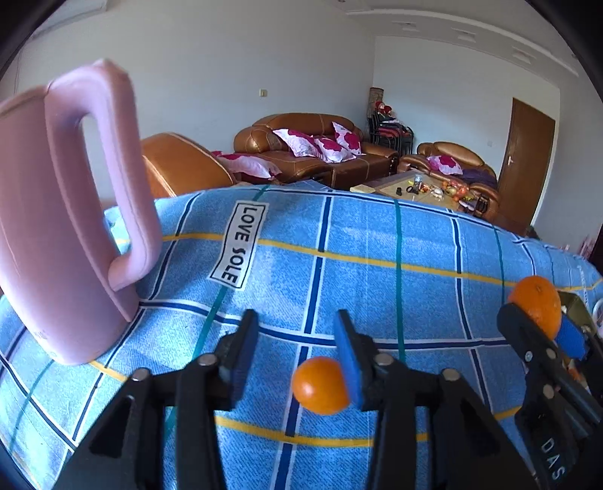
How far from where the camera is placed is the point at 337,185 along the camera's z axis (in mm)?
2027

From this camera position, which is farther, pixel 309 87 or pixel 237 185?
pixel 309 87

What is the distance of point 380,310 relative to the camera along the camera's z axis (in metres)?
0.186

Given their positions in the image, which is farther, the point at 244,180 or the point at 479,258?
the point at 244,180

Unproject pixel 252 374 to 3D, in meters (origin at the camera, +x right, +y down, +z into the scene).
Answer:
(-0.028, 0.077, 0.137)

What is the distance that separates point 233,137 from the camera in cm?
206.8

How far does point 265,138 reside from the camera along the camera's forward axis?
1972 millimetres

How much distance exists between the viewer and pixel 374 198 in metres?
0.245

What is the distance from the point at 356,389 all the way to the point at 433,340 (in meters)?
0.139

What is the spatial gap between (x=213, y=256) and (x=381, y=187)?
149.5cm

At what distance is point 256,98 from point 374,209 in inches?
96.97

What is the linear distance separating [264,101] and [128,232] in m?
2.594

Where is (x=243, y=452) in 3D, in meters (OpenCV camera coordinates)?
(-0.030, 0.111, 0.095)

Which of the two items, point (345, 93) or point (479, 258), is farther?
point (345, 93)

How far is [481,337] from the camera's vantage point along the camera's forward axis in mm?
161

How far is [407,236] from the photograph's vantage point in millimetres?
219

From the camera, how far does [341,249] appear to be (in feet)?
0.707
